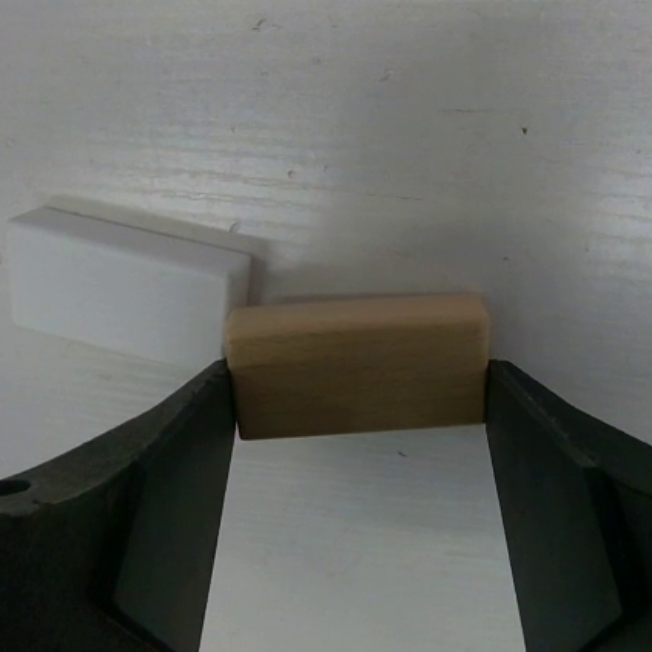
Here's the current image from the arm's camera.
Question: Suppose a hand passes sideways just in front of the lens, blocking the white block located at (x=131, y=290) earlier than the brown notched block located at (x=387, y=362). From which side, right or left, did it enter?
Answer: left

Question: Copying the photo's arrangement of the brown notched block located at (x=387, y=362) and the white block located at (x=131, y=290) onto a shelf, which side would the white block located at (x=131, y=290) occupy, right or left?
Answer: left

